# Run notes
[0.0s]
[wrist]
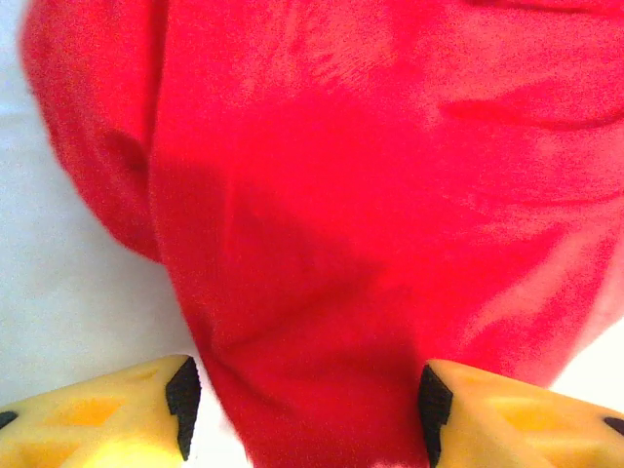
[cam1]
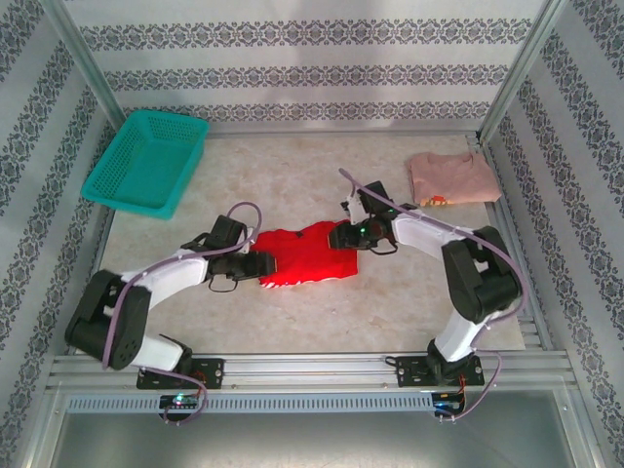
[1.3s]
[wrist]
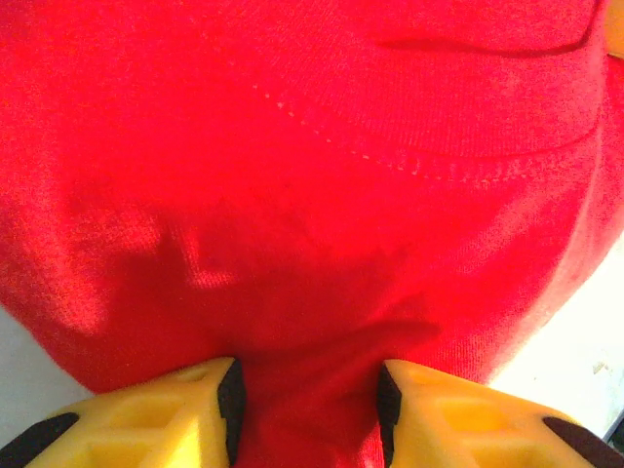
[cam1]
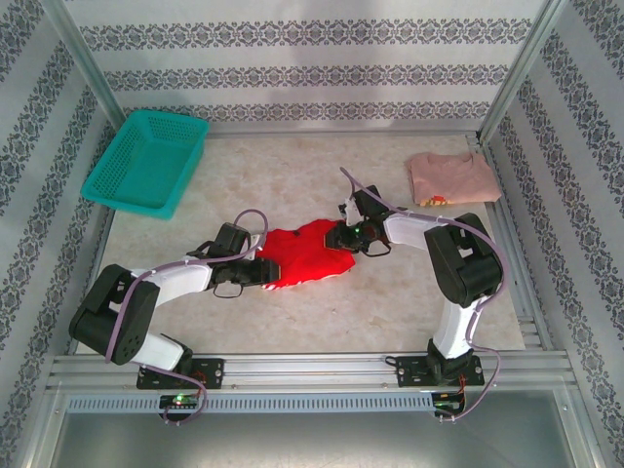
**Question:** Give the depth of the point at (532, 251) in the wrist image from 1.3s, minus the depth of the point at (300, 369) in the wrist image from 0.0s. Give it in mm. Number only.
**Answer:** 22

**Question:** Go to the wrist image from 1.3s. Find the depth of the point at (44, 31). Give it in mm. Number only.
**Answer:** 67

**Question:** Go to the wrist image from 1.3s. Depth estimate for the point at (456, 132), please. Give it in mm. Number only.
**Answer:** 108

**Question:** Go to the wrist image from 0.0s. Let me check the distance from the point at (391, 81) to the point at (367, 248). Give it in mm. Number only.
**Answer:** 43

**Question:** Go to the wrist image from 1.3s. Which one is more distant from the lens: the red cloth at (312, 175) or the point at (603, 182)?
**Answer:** point at (603, 182)

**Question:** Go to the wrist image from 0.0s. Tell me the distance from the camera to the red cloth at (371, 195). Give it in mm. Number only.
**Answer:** 99

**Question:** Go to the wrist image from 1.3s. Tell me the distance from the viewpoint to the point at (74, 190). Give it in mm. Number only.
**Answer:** 75

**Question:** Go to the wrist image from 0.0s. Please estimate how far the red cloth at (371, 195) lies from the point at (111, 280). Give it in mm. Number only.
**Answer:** 68

